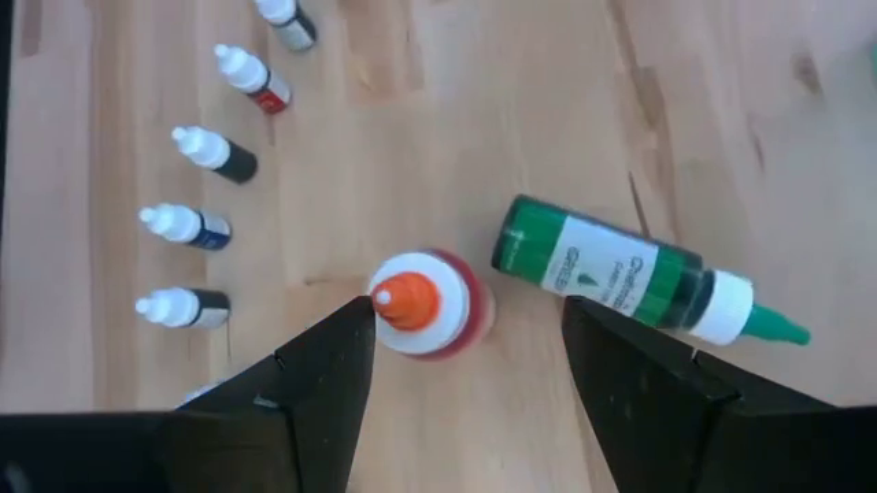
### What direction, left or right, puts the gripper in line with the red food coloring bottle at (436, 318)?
Left.

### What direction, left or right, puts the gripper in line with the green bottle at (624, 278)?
Right.

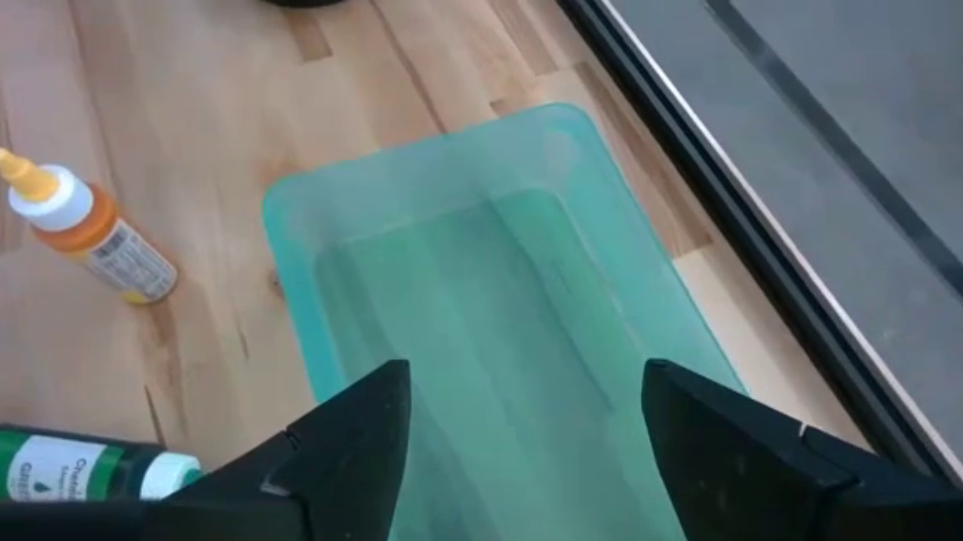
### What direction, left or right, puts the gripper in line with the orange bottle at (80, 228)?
Left.

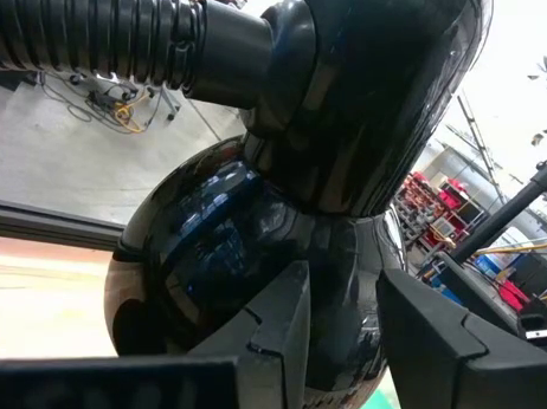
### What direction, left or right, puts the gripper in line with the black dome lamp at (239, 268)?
Left.

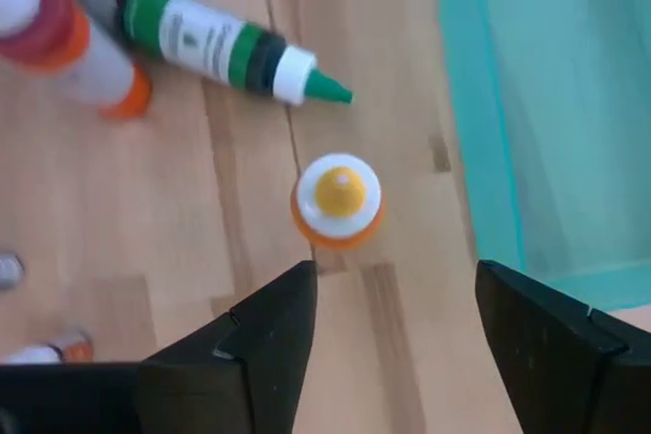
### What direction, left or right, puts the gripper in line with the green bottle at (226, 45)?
Left.

